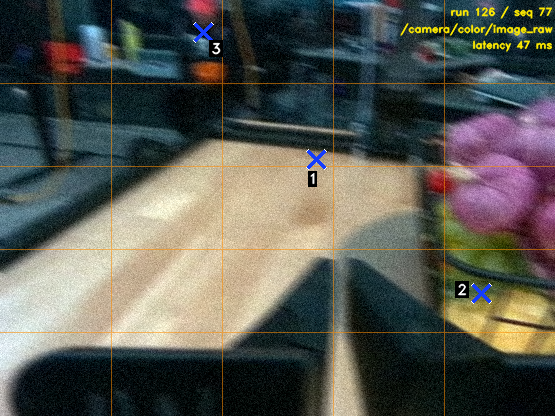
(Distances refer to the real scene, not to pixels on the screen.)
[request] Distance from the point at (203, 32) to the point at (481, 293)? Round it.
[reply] about 8 ft
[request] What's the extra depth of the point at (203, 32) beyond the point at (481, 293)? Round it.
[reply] about 7 ft
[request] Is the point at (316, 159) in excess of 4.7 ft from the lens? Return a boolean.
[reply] false
